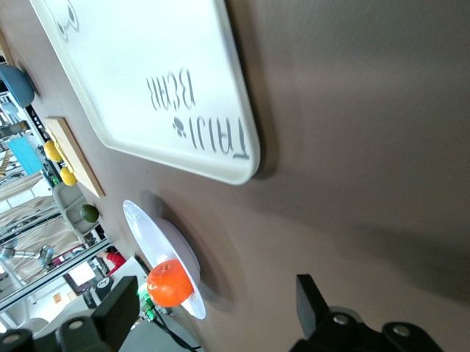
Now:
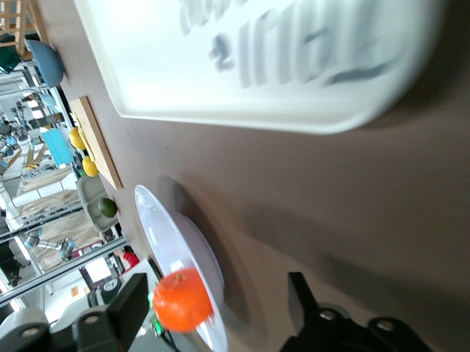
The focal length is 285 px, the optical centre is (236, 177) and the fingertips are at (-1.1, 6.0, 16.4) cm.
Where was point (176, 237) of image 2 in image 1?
[160, 237]
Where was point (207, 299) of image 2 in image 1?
[188, 280]
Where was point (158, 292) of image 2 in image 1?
[150, 279]
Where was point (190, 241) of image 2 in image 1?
[171, 239]
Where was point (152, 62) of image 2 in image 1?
[132, 117]
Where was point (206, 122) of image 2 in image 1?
[172, 165]
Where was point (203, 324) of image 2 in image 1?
[186, 298]
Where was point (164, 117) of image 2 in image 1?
[142, 155]
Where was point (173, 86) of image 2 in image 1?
[149, 135]
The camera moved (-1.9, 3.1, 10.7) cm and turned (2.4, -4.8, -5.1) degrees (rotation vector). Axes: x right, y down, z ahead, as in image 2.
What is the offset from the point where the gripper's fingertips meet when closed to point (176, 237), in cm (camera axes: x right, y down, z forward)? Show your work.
Same point in image 1: (160, 237)
Lens distortion: small
With the camera's turn undone = (160, 237) rotated by (-2.4, 4.8, 5.1) degrees = (179, 242)
Shift in y = 242 - 237 = 5 px, too small to triangulate
Depth ≈ 39.1 cm
Right of the camera ≈ -8.3 cm
Down from the camera ≈ 8.4 cm
From the fingertips = (right, down, depth) - fingertips = (-8.3, 8.4, 39.1) - (-1.1, 6.0, 16.4) = (-7.2, 2.4, 22.7) cm
Between the fingers? no
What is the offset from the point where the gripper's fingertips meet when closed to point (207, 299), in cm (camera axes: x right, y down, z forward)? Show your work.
Same point in image 1: (188, 280)
Lens distortion: small
With the camera's turn undone = (188, 280) rotated by (-2.4, 4.8, 5.1) degrees = (202, 289)
Shift in y = 289 - 299 = -10 px
Pixels from centre = 289 - 177 = 112 px
Depth = (focal length · move down - pixels from centre · move ahead) / shift = (285 · 3.1 - 112 · 10.7) / (-10) = (883.5 - 1198.4) / (-10) = -314.9 / (-10) = 31.5 cm
Right of the camera ≈ -3.3 cm
Down from the camera ≈ 13.7 cm
From the fingertips = (right, down, depth) - fingertips = (-3.3, 13.7, 31.5) - (-1.1, 6.0, 16.4) = (-2.2, 7.7, 15.1) cm
Between the fingers? no
